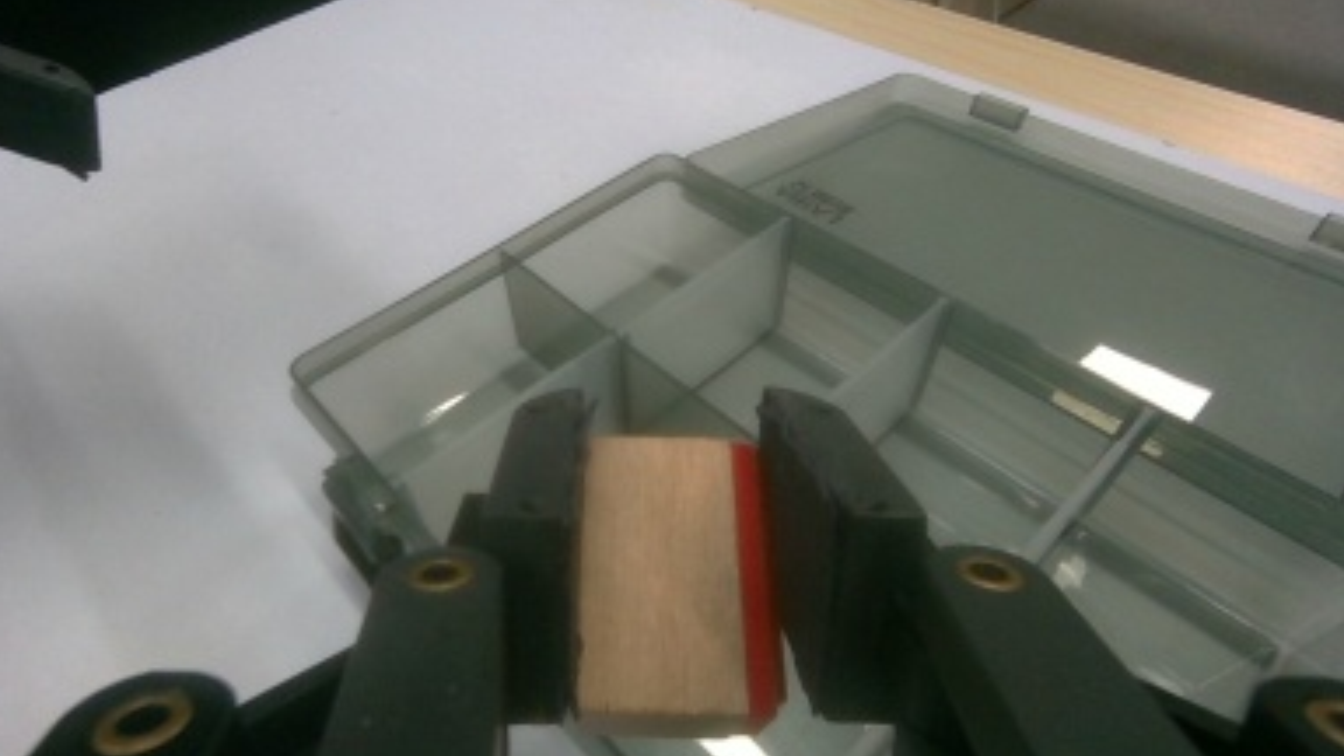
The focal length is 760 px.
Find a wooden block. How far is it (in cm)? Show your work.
Position in the image: (680, 635)
Endpoints: (679, 439), (679, 733)
Size in the image = 733 − 439 = 294 px
Physical size ≈ 3.4 cm
Depth = focal length × physical size / size in the image = 760 × 3.4 / 294 = 8.8 cm
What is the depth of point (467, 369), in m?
0.22
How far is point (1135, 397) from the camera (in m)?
0.16
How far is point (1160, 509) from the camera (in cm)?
18.4
